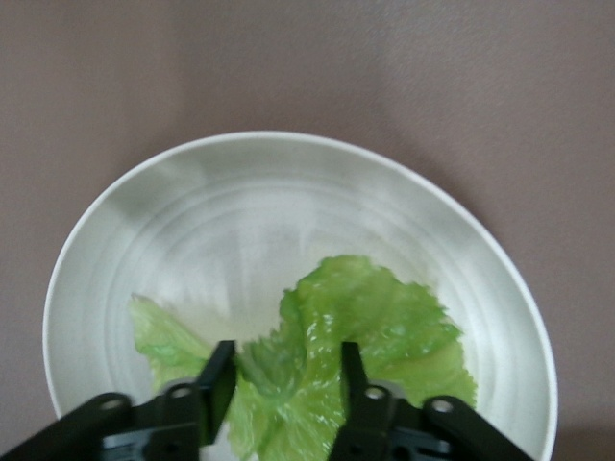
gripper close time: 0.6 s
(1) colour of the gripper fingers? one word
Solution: black
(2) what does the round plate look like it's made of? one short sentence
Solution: It looks like glazed ceramic or a hard plastic such as melamine.
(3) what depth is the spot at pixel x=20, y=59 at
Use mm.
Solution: 180 mm
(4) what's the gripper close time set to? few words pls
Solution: 0.6 s
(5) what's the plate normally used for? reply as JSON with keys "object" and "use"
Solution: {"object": "plate", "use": "serving or holding food"}
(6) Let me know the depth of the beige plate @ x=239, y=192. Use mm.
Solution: 160 mm
